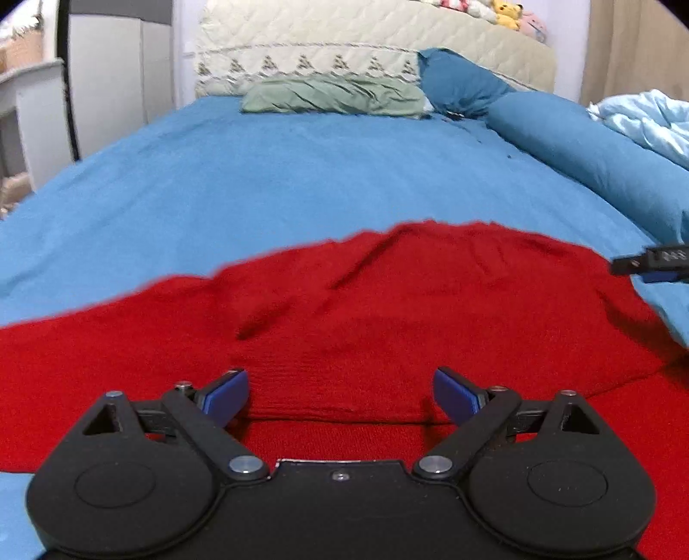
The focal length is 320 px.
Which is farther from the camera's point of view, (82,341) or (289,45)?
(289,45)

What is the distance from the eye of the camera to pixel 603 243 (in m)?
0.36

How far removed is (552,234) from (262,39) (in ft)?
4.66

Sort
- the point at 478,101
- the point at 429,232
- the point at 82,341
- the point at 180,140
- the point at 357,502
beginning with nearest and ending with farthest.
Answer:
the point at 357,502 < the point at 82,341 < the point at 429,232 < the point at 180,140 < the point at 478,101

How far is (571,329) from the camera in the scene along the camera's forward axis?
21.1cm

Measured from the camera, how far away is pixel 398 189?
0.41 m

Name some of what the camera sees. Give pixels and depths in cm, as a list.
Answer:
- green pillow [336,95]: 90.2 cm
- red knit garment [388,310]: 21.6 cm
- long blue bolster [594,160]: 51.5 cm
- blue sheet [302,181]: 40.1 cm
- quilted headboard [345,52]: 109.5 cm
- blue pillow [461,82]: 105.0 cm

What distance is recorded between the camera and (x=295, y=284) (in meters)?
0.23

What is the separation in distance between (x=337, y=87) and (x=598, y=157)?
821 millimetres

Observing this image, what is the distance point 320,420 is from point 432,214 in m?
0.28

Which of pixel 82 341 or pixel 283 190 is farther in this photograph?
pixel 283 190

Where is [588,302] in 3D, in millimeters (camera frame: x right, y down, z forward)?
(238, 1, 239)

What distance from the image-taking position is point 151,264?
0.807 feet

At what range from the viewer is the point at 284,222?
0.31 m

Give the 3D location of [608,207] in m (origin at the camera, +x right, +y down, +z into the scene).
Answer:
(0.570, -0.198, 0.479)

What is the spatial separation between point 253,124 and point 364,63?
0.80 metres

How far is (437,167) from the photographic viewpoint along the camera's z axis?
0.51 meters

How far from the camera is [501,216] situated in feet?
1.24
